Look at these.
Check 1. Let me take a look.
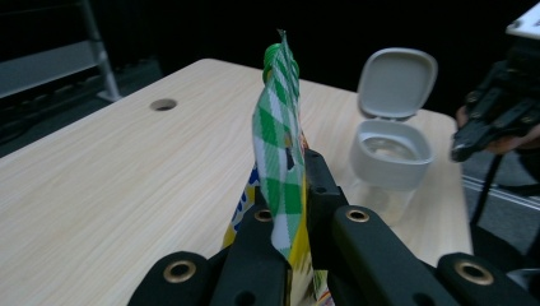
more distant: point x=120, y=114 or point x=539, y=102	Point x=120, y=114.
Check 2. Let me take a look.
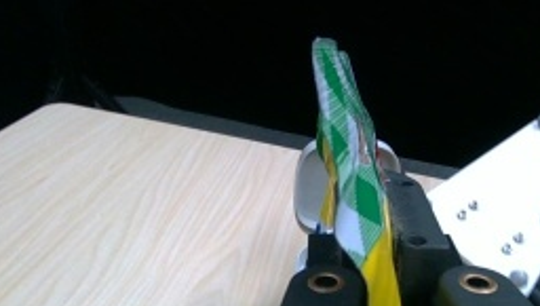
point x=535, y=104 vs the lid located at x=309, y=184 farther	Point x=535, y=104.
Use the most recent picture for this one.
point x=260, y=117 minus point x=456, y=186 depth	1523 millimeters.
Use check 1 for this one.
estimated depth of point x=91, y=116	485 millimeters.
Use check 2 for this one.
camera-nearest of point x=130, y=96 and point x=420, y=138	Point x=420, y=138.
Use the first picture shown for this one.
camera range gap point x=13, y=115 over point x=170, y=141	1252 millimeters.
